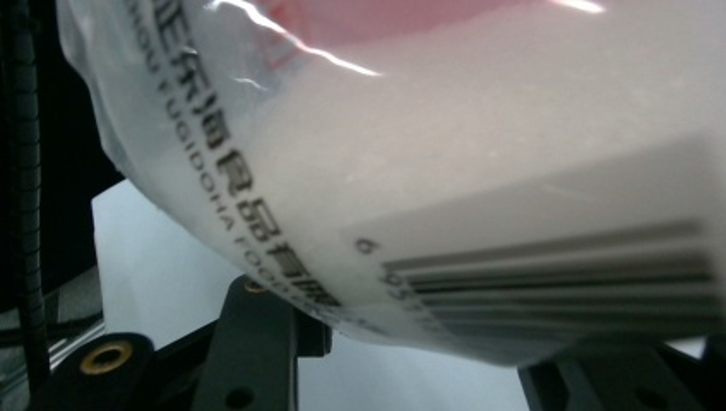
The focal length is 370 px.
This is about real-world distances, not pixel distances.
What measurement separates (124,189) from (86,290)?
3.763 ft

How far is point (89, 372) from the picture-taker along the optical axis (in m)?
0.060

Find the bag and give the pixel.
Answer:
(446, 146)

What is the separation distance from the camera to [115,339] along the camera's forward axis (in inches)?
2.64

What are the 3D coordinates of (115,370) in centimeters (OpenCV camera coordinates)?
(-4.1, 2.7, 6.1)

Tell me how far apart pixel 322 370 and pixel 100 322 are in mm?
1237

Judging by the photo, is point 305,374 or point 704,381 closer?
point 704,381

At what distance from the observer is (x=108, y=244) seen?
0.297 metres

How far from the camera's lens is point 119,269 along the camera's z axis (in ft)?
0.902

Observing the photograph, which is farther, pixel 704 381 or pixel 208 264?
pixel 208 264

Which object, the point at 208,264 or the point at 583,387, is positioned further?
the point at 208,264

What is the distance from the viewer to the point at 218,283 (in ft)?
0.784

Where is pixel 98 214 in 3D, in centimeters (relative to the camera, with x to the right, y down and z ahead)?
(-23.4, 0.9, 32.8)

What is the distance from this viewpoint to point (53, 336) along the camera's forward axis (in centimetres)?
112.5

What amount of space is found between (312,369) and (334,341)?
0.056 ft

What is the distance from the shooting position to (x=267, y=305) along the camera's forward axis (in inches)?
2.95

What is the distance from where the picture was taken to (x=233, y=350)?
0.063 m

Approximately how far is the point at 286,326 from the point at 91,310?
4.644 ft
